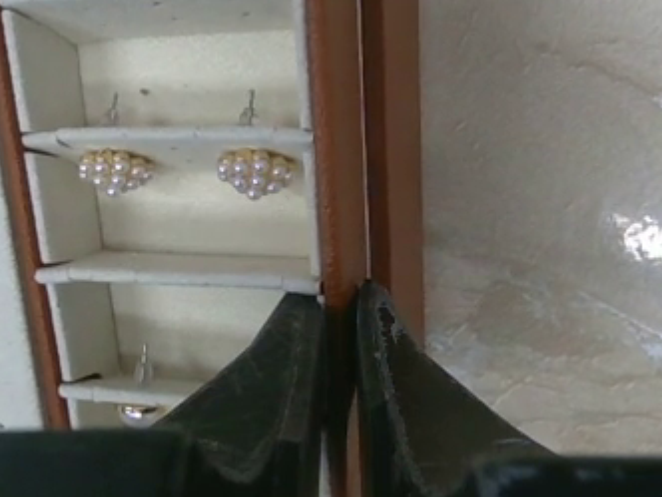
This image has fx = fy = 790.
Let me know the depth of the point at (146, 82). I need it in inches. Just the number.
6.3
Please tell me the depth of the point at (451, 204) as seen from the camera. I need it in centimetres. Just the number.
21.1
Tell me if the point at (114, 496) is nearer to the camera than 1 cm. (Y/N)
N
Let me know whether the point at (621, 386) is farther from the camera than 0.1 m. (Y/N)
Y
